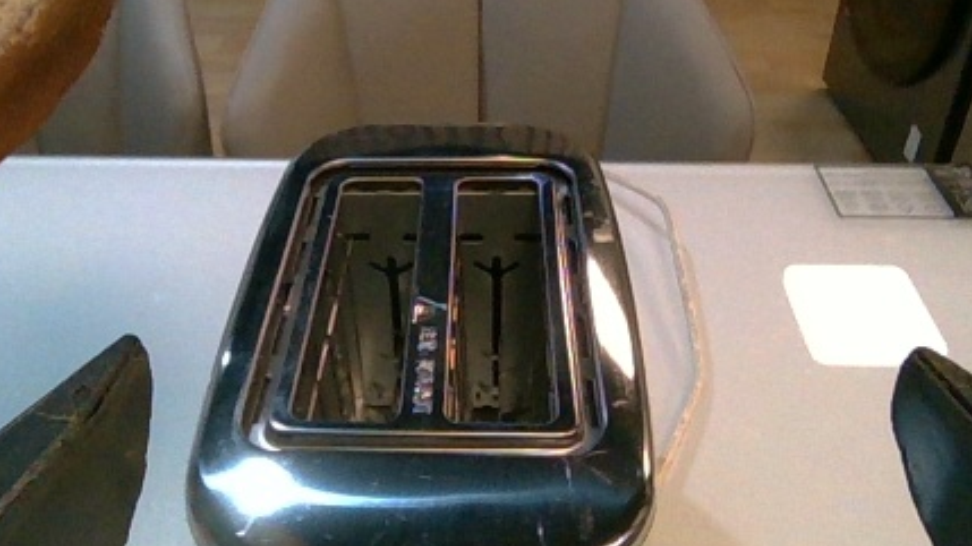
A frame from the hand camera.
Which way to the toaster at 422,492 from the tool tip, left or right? Left.
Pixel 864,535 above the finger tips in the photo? No.
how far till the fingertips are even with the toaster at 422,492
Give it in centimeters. 11.1 centimeters.
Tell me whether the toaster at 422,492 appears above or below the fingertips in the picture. Below.
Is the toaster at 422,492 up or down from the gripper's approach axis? Down.
